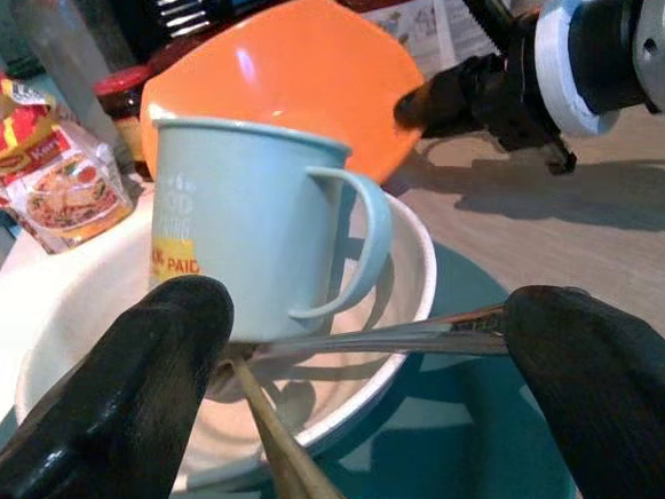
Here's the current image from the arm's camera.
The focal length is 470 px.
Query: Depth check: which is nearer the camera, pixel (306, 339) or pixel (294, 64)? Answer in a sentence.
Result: Of pixel (306, 339) and pixel (294, 64), nearest the camera position is pixel (306, 339).
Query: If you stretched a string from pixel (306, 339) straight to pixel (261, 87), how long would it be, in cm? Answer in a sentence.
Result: A straight line from pixel (306, 339) to pixel (261, 87) would be 22.8 centimetres long.
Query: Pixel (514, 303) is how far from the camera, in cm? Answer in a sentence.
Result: The distance between the camera and pixel (514, 303) comes out to 9.7 centimetres.
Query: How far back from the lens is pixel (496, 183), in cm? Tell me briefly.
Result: Measured from the camera, pixel (496, 183) is 30.6 centimetres away.
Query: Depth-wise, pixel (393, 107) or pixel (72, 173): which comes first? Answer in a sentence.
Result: Between pixel (393, 107) and pixel (72, 173), the lens is nearest to pixel (393, 107).
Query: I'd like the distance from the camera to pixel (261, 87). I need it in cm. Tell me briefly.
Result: Measured from the camera, pixel (261, 87) is 34.3 centimetres away.
